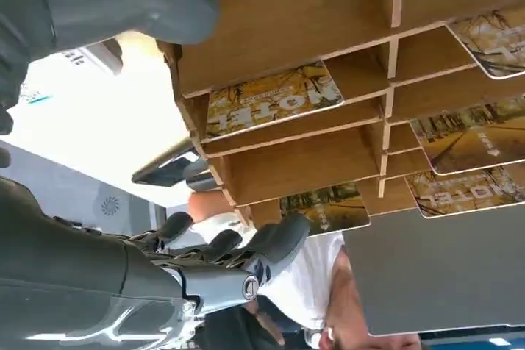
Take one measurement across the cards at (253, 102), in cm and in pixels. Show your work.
Physical span ≈ 5.5 cm
Edge pixels: (208, 114), (334, 82)
Span in the image = √((334 − 208)² + (114 − 82)²) = 130 px
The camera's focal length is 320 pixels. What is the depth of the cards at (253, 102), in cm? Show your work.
Distance from the camera = focal length × physical span / span in the image = 320 × 5.5 / 130 = 13.5 cm
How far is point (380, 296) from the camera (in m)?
0.354
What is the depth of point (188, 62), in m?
0.163
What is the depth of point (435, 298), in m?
0.337
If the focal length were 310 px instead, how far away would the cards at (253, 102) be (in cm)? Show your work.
Distance from the camera = focal length × physical span / span in the image = 310 × 5.5 / 130 = 13.1 cm
